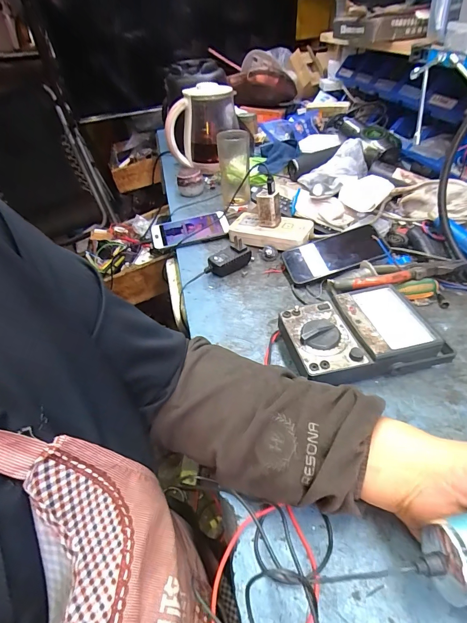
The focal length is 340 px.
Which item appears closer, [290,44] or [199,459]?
[199,459]

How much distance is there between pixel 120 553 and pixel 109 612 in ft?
0.101

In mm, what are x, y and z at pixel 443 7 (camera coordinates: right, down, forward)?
(401, -581, 657)

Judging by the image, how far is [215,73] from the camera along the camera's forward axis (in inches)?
37.31

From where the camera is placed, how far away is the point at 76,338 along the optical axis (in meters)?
0.243

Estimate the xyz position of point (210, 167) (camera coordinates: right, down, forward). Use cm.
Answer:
(-6.2, -38.6, 92.2)

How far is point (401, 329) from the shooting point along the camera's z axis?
0.439 meters

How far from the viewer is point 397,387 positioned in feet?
1.333

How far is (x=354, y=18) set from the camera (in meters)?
0.733

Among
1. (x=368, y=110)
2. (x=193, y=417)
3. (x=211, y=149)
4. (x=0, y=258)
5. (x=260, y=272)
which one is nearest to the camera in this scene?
(x=0, y=258)

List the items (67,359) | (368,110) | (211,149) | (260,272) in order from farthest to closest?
(368,110)
(211,149)
(260,272)
(67,359)

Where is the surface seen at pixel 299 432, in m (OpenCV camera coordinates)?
(0.055, 0.101, 0.287)

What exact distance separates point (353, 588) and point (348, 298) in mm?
304

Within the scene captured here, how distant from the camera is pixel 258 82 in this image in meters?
1.085

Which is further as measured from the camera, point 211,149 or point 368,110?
point 368,110

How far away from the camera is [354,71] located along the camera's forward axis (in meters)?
1.012

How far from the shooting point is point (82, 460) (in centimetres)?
22.5

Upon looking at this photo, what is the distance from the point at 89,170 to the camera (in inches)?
72.21

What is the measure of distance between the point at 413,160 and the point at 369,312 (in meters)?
0.615

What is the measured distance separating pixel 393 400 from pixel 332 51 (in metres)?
1.265

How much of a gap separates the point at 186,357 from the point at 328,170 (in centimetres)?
56.7

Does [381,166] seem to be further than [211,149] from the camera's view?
No

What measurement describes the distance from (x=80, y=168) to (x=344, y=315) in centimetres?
185.6
